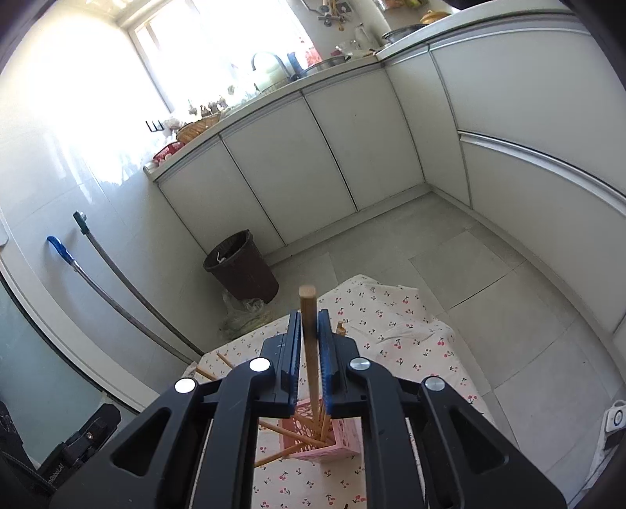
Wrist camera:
**What's the distance from my viewpoint to point (193, 423)?
A) 54 mm B) 107 mm**
A)

**What's the distance from my viewpoint to point (293, 235)?
A) 732 mm B) 436 mm C) 259 mm D) 1230 mm**
D)

**What's the distance from my viewpoint to point (270, 305)?
A) 1081 mm B) 106 mm C) 229 mm D) 498 mm**
A)

**What's the distance from my viewpoint to point (371, 370)?
A) 76 mm B) 150 mm**
A)

**What's the distance from my viewpoint to point (380, 271)?
A) 927 mm B) 565 mm**
A)

